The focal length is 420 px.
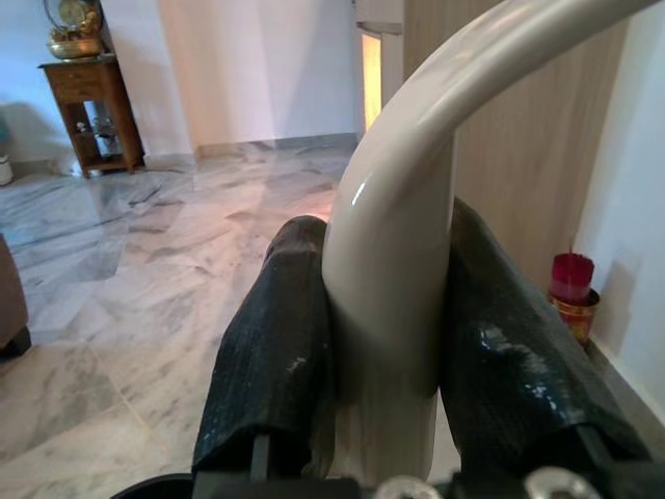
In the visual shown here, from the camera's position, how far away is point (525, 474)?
0.225 feet

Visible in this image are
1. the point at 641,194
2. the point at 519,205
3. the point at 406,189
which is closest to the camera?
the point at 406,189

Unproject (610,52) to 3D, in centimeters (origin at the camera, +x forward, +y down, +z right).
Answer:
(86.0, -39.2, 57.0)

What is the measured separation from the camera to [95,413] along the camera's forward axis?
1.00 m

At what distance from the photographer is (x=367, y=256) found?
0.201 ft

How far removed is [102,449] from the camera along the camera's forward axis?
91.2 centimetres

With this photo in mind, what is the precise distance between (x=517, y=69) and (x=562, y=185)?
1.06 m

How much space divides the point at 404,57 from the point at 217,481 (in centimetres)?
92.3

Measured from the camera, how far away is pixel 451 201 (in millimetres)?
63

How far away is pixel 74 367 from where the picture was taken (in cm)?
112.9

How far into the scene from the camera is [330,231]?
0.07m

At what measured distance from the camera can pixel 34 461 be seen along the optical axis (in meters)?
0.90

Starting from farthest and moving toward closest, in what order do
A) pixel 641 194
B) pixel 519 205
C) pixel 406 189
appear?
pixel 519 205
pixel 641 194
pixel 406 189

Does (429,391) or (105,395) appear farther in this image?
(105,395)

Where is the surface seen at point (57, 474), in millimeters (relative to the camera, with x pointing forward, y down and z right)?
(871, 484, -577)

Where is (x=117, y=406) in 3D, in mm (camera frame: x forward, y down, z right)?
(1006, 397, -523)

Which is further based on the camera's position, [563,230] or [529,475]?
[563,230]

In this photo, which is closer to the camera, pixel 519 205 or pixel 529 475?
pixel 529 475

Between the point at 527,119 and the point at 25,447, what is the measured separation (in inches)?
52.33

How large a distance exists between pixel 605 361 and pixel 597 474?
1.07m

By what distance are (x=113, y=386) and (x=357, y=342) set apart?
1201mm

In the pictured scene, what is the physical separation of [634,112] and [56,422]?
1431 millimetres

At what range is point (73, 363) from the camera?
114.5 centimetres
